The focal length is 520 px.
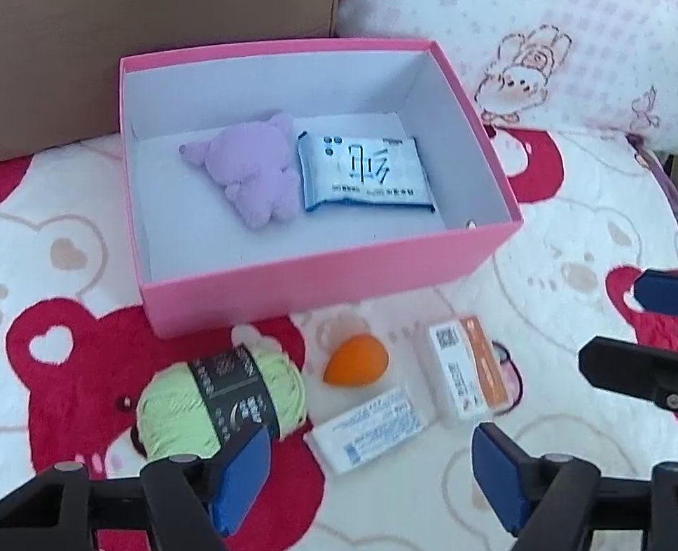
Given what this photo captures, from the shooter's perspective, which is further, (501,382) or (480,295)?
(480,295)

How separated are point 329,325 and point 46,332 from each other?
23.8 centimetres

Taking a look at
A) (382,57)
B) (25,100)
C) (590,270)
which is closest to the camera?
(25,100)

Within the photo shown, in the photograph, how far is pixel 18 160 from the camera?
1.403 ft

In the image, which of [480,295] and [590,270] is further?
[590,270]

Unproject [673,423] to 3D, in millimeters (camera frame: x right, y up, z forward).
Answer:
(354, -152, 455)

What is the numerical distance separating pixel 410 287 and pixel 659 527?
395 mm

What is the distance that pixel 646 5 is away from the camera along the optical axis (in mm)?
450

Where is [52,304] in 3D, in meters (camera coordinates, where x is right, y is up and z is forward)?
(-0.237, -0.020, 0.387)

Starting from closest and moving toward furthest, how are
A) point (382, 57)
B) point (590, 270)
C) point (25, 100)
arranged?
point (25, 100) → point (382, 57) → point (590, 270)

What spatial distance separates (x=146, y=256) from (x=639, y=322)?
0.49 m

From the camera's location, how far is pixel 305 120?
0.51 m

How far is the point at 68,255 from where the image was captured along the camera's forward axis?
0.41m

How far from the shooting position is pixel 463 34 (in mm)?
463

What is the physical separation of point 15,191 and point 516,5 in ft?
1.66

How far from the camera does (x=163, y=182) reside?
452 millimetres

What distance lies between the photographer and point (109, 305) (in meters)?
0.40

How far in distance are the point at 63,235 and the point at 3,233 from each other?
0.06m

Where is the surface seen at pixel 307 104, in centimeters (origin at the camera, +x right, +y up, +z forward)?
(-3.2, 16.8, 49.5)

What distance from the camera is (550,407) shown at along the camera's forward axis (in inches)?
17.36

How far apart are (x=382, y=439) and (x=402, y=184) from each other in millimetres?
237

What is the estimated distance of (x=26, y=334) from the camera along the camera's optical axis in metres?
0.37

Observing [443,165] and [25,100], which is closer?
[25,100]
